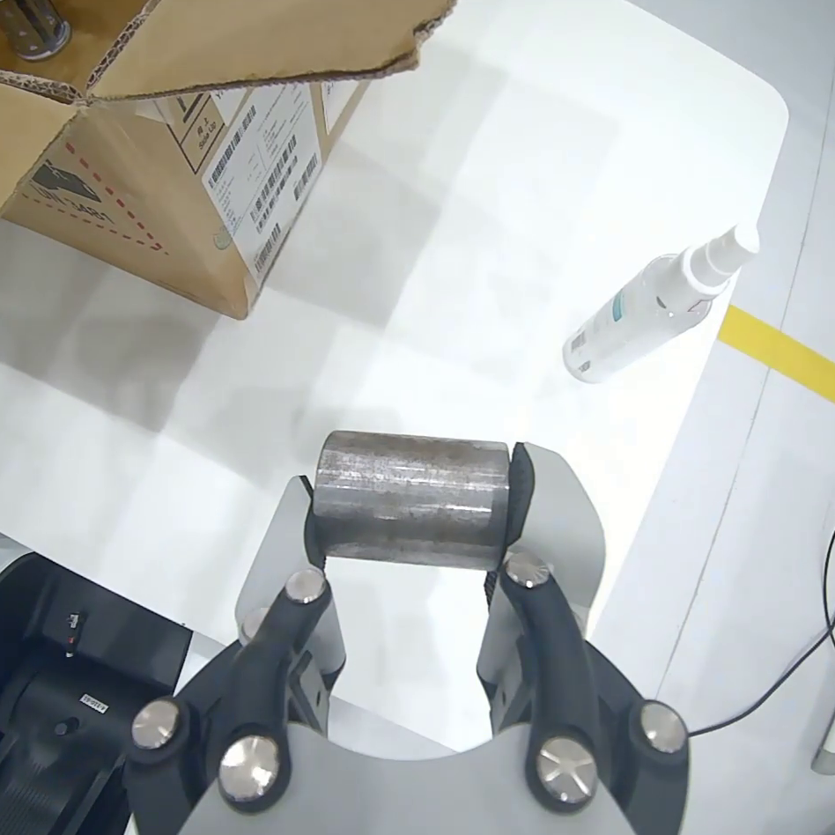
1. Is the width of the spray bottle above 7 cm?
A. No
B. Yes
A
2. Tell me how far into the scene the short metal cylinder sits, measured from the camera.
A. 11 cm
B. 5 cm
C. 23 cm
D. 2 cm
A
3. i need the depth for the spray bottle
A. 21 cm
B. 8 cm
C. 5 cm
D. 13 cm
A
